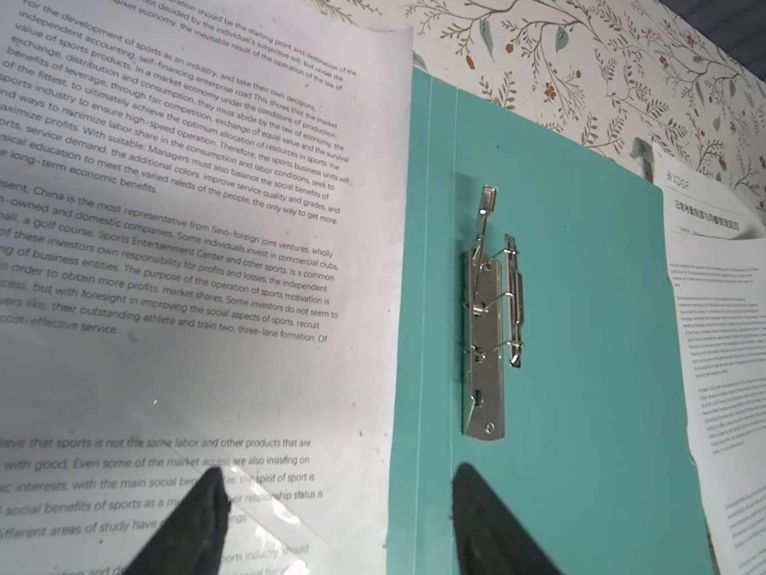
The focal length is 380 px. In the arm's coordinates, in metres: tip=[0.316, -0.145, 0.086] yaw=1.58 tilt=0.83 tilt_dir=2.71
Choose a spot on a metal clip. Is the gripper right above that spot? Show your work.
Metal clip: pixel (485, 401)
Going straight down, the gripper lands at: (261, 447)
Offset right in the picture ≈ 0.121 m
Offset up in the picture ≈ 0.014 m
Picture right, in the arm's axes = (cos(yaw), sin(yaw)) = (cos(1.58), sin(1.58)) = (-0.009, 1.000)
Picture up, in the arm's axes = (-sin(yaw), cos(yaw)) = (-1.000, -0.009)
Move = offset right · picture right + offset up · picture up = 0.121 · (-0.009, 1.000) + 0.014 · (-1.000, -0.009) = (-0.015, 0.121) m
Target = tip + move = (0.316, -0.145) + (-0.015, 0.121) = (0.301, -0.024) m
Distance to move = √((-0.015)² + 0.121²) = 0.122 m
Lined up (within 0.02 m)? 0.122 ≥ 0.02, so no
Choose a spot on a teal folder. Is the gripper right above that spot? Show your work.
Teal folder: pixel (590, 469)
Going straight down, the gripper lands at: (261, 447)
Offset right in the picture ≈ 0.209 m
Offset up in the picture ≈ -0.026 m
Picture right, in the arm's axes = (cos(yaw), sin(yaw)) = (cos(1.58), sin(1.58)) = (-0.009, 1.000)
Picture up, in the arm's axes = (-sin(yaw), cos(yaw)) = (-1.000, -0.009)
Move = offset right · picture right + offset up · picture up = 0.209 · (-0.009, 1.000) + (-0.026) · (-1.000, -0.009) = (0.024, 0.209) m
Target = tip + move = (0.316, -0.145) + (0.024, 0.209) = (0.340, 0.064) m
Distance to move = √(0.024² + 0.209²) = 0.210 m
Lined up (within 0.02 m)? 0.210 ≥ 0.02, so no
